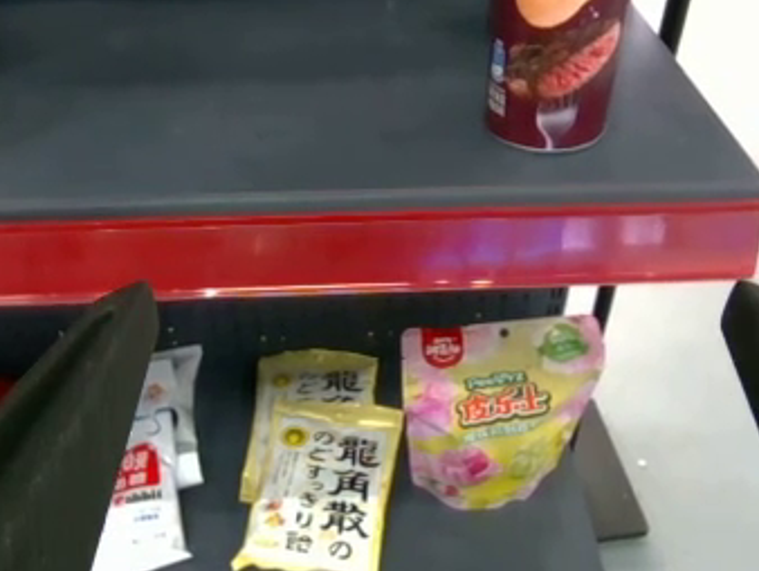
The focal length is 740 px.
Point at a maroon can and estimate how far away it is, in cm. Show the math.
Location: (558, 39)
Edges: (491, 28), (618, 43)
Size in pixels = √((618 − 491)² + (43 − 28)²) = 128 px
True size ≈ 6.2 cm
Depth = focal length × true size / size in pixels = 740 × 6.2 / 128 = 35.8 cm
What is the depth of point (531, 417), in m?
0.68
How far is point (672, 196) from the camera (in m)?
0.36
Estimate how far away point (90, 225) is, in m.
0.35
